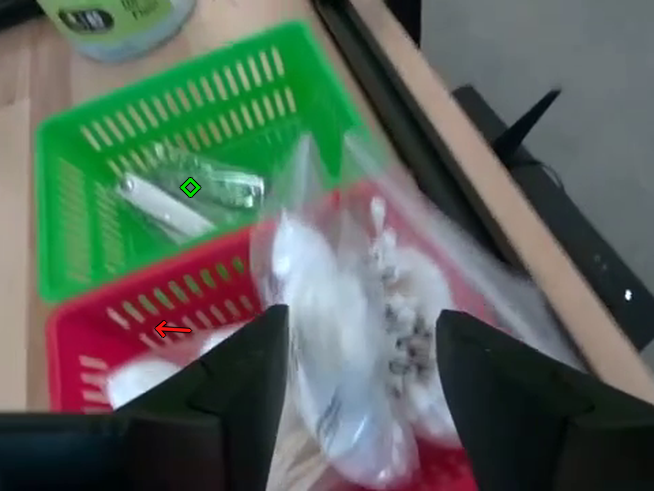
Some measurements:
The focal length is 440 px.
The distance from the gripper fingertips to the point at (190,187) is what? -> 6.8 inches.
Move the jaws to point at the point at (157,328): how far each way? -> Left 3.3 inches and down 1.8 inches.
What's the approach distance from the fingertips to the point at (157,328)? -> 3.0 inches.
